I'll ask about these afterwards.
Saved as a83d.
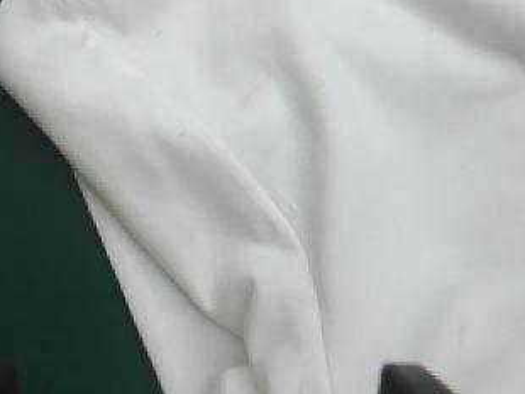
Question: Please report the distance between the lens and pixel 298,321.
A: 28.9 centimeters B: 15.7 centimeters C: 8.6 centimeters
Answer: A

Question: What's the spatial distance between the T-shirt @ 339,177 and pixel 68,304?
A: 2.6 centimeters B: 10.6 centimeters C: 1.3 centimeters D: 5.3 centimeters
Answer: B

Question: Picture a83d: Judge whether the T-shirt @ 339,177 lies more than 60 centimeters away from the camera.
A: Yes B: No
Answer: B

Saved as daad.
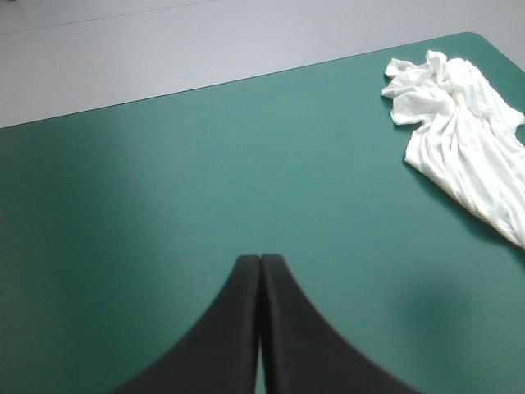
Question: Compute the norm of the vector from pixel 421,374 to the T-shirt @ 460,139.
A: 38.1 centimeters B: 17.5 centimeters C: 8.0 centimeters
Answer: A

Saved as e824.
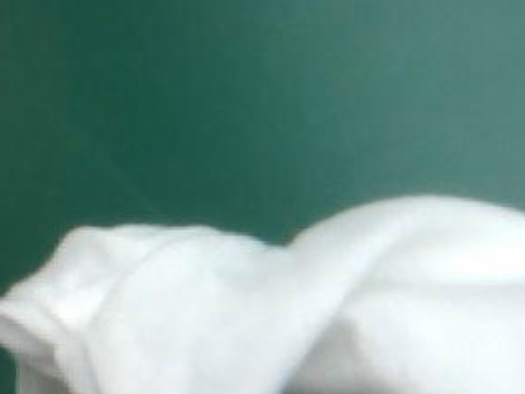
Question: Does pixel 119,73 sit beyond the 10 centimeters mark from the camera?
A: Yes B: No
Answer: A

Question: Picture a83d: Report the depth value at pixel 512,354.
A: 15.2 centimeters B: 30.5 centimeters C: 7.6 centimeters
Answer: B

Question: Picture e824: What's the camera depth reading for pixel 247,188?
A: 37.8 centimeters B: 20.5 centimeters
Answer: B

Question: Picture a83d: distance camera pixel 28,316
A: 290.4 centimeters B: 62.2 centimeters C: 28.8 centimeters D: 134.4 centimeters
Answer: C

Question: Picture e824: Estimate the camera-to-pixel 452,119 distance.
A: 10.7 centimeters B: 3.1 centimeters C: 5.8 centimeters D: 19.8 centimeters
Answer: D

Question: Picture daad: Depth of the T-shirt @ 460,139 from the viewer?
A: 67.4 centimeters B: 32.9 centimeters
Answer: A

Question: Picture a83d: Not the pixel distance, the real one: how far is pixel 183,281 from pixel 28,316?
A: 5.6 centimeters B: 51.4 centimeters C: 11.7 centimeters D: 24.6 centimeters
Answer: A

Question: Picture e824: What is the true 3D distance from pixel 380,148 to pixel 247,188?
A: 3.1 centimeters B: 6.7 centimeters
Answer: A

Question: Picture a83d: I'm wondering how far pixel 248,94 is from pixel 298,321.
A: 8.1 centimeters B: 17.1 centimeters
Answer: A

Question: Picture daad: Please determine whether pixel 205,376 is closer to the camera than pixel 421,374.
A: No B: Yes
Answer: B

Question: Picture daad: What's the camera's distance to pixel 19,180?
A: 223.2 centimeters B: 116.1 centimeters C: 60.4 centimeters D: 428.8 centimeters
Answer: C

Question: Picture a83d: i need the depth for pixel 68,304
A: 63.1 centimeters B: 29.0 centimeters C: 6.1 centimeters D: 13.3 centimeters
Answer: B

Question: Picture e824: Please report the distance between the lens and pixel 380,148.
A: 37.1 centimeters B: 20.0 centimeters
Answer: B

